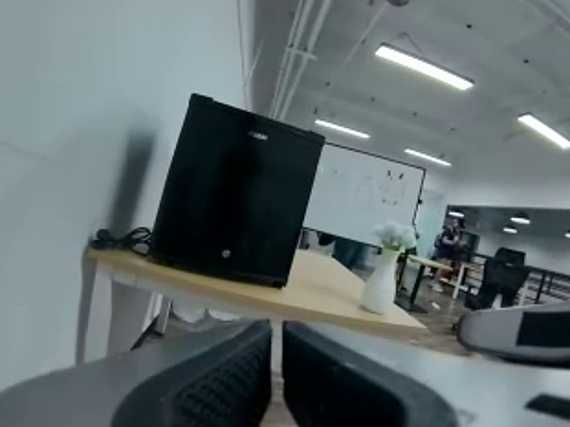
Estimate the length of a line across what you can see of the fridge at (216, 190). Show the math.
True span ≈ 41.9 cm
Edges: (168, 175), (304, 220)
Apparent span = sqrt((304 - 168)^2 + (220 - 175)^2) = 143 px
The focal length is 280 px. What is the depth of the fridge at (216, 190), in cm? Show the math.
Depth = focal length * true span / apparent span = 280 * 41.9 / 143 = 82.0 cm
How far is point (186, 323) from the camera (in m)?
1.938
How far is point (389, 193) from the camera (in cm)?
284.5
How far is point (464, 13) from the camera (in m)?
2.672
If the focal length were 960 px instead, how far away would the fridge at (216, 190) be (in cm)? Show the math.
Depth = focal length * true span / apparent span = 960 * 41.9 / 143 = 281.3 cm
